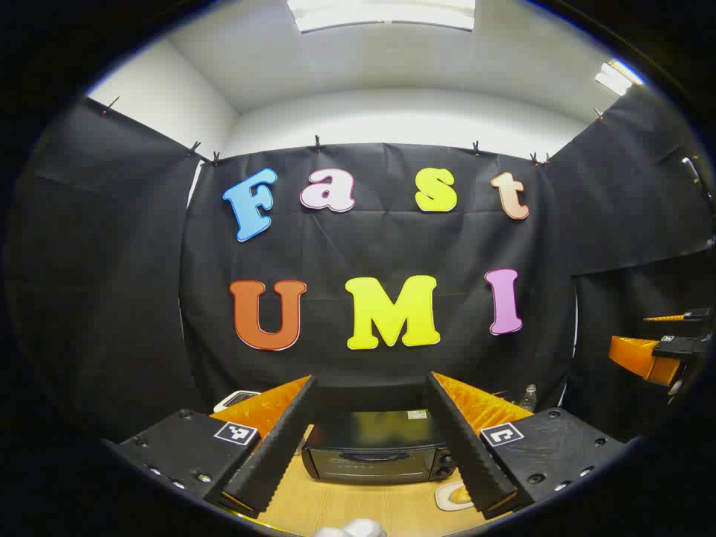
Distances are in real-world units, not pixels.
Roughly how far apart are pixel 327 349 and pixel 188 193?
920 mm

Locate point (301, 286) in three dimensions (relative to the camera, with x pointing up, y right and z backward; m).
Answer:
(-0.070, -0.194, -0.799)

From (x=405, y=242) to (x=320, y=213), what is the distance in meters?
0.343

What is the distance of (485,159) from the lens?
35.72 inches

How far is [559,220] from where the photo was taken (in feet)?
2.442

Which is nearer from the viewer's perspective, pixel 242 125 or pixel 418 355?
pixel 418 355

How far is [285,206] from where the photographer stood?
34.77 inches

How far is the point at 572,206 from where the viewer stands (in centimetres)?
63.9

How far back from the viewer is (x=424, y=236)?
852 millimetres

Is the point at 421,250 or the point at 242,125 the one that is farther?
the point at 242,125

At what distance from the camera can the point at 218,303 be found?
2.511 ft

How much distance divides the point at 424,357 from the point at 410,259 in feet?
1.291

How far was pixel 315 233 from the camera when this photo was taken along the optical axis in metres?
0.859

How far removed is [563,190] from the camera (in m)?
0.681

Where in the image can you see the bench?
[365,507]

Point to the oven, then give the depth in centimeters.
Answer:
(377,451), 43.0 centimeters

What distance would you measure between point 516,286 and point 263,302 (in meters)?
0.939

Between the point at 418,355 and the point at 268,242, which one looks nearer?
the point at 418,355

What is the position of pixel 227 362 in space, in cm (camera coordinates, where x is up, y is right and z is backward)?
(-38.7, -49.0, -72.0)
